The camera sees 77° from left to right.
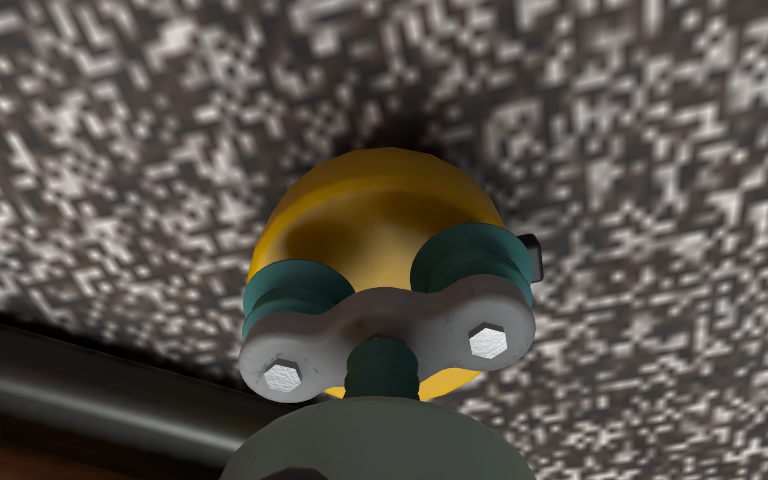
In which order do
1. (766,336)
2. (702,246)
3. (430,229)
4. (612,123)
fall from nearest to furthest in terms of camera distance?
(430,229) < (612,123) < (702,246) < (766,336)

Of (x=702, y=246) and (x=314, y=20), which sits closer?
(x=314, y=20)

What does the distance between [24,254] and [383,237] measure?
15.7 cm

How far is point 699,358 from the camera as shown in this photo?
0.221m

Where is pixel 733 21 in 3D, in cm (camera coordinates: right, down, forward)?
(11.2, -7.0, 15.4)

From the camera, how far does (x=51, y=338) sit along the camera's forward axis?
21.5 centimetres

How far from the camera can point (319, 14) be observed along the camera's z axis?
155mm

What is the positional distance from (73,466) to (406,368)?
17.7cm

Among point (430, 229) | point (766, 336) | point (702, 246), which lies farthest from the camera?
point (766, 336)

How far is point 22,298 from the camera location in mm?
210

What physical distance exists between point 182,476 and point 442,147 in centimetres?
18.6

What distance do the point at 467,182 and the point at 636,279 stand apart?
0.094 meters

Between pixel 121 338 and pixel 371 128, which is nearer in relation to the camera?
pixel 371 128

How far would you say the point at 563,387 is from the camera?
9.07 inches

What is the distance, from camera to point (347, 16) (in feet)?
0.508

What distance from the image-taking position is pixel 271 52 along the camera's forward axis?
6.31 inches

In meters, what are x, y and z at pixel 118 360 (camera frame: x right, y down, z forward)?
(-0.119, 0.054, 0.216)

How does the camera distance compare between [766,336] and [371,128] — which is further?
[766,336]

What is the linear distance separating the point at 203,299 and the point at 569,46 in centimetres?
17.3

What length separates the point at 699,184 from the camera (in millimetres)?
180

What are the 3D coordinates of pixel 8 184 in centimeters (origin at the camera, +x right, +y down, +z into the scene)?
(-14.4, -2.1, 18.4)

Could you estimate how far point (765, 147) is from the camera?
0.173 m

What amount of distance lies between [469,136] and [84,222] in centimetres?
15.4
